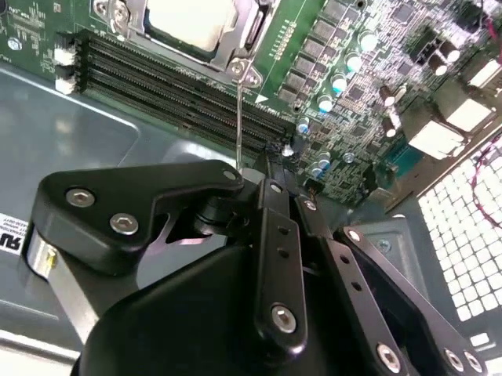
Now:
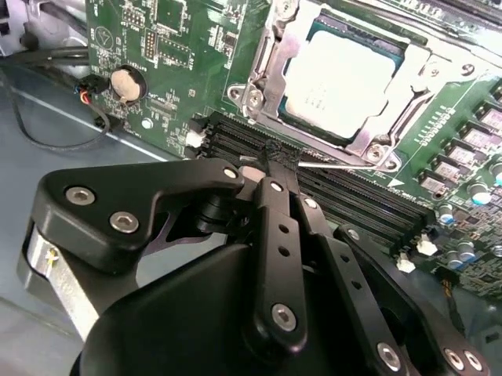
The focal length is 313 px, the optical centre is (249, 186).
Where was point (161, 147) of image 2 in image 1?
[35, 72]
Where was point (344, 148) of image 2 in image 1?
[209, 63]
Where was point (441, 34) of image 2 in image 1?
out of view
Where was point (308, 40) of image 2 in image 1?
out of view
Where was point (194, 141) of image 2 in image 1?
[64, 58]
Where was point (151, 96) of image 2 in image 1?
[13, 11]
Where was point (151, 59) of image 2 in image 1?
out of view
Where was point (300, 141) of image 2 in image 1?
[171, 59]
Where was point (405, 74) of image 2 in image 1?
out of view
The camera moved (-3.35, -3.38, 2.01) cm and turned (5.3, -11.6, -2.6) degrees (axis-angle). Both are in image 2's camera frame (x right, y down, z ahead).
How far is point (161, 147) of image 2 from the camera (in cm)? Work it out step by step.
Match in image 1: (35, 72)
Lens distortion: small
With the camera's turn undone = (35, 72) rotated by (-5.3, 11.6, 2.6) degrees = (126, 107)
Disparity in y = 107 - 147 = -40 px
Pixels from centre = 107 - 186 = -79 px
Depth = (focal length * move down - pixels from centre * move ahead) / disparity = (313 * (-3.38) - (-79) * 2.01) / (-40) = (-1057.94 - (-158.79)) / (-40) = -899.15 / (-40) = 22.5 cm
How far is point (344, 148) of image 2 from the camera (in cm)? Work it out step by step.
Match in image 1: (209, 63)
Lens distortion: small
With the camera's turn undone = (209, 63) rotated by (-5.3, 11.6, 2.6) degrees = (278, 96)
Disparity in x = 278 - 344 = -66 px
Pixels from centre = 278 - 249 = 29 px
Depth = (focal length * move right - pixels from centre * move ahead) / disparity = (313 * (-3.35) - 29 * 2.01) / (-66) = (-1048.55 - 58.29) / (-66) = -1106.84 / (-66) = 16.8 cm
